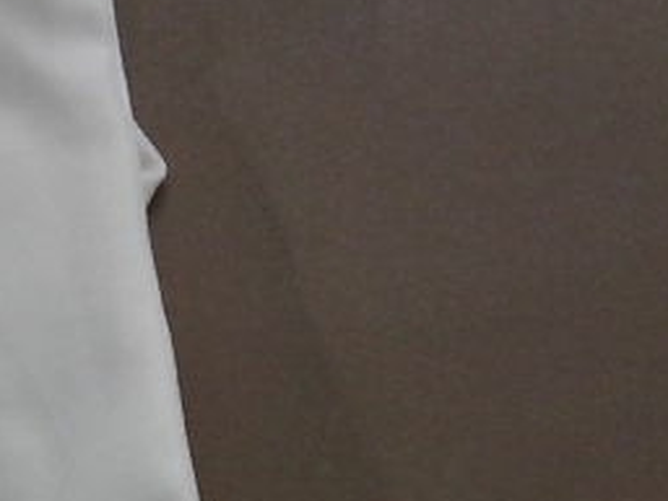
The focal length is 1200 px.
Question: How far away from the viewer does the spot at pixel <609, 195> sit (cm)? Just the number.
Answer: 19.5

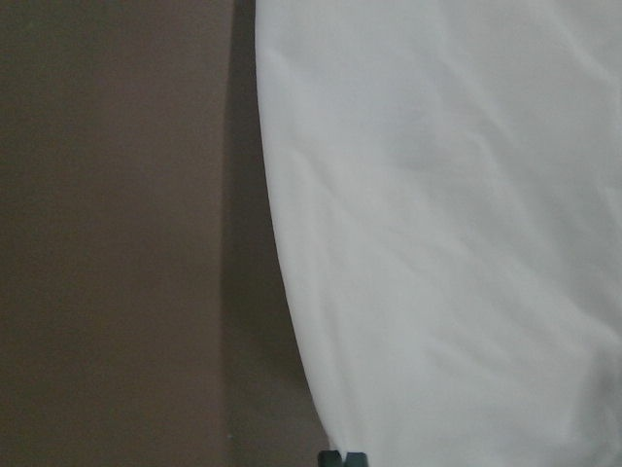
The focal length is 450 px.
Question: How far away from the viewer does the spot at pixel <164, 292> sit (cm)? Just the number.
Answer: 20.4

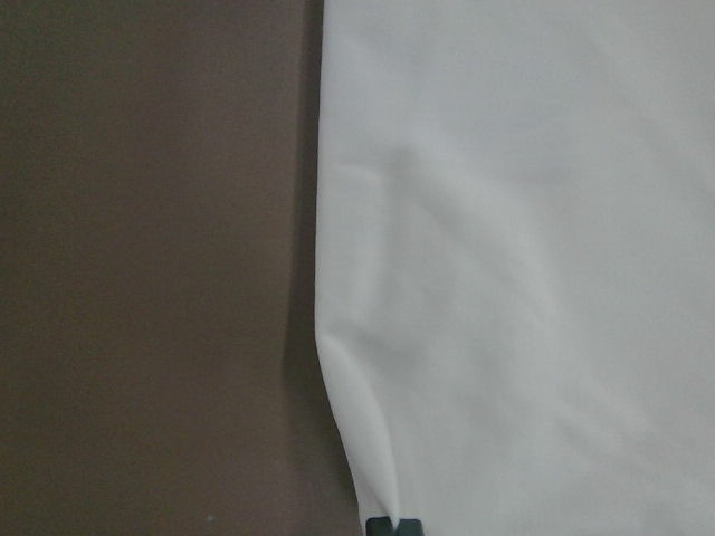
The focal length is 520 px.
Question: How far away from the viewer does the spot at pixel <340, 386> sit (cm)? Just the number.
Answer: 17.9

